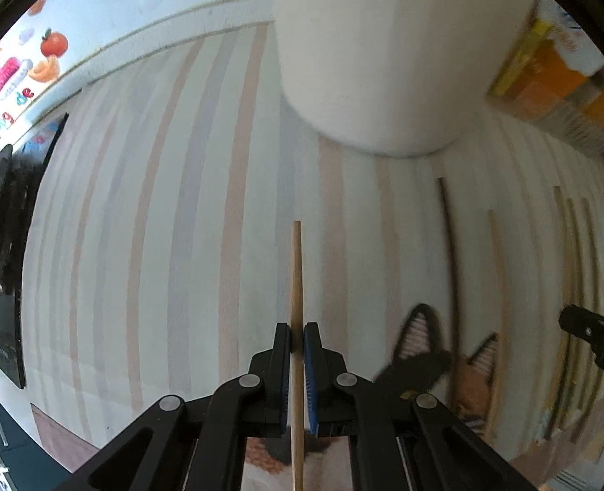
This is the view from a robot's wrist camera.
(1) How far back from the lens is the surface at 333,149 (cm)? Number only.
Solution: 19
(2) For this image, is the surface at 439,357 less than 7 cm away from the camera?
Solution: No
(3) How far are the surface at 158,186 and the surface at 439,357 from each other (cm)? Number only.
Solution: 26
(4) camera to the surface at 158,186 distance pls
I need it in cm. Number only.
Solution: 19
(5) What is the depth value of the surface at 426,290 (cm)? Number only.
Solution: 16
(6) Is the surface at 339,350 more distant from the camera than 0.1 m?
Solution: Yes
